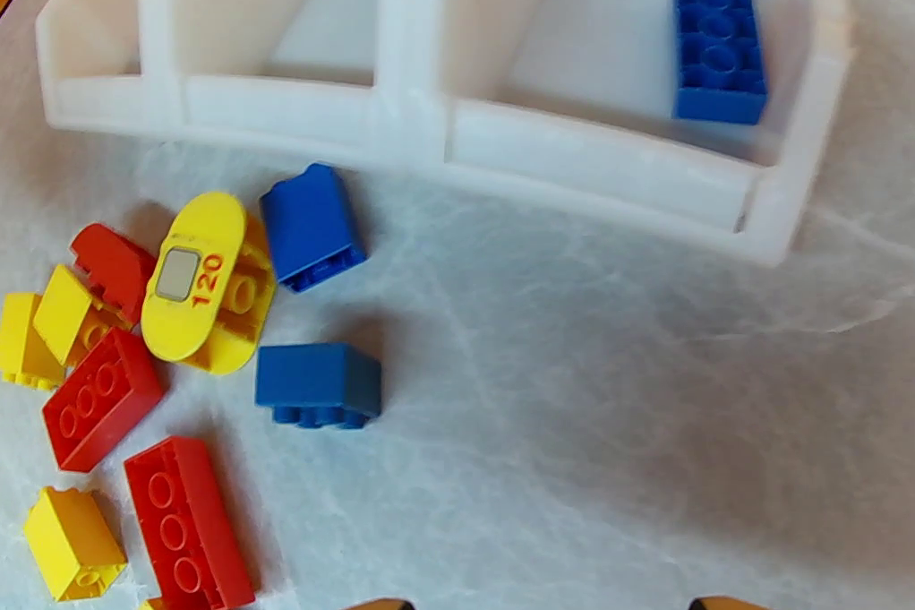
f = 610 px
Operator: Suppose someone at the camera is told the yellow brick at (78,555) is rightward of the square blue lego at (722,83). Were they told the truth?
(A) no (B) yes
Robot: A
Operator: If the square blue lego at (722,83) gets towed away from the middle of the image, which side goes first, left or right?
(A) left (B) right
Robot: B
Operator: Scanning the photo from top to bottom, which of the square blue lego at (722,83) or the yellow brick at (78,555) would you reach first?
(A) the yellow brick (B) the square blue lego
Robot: B
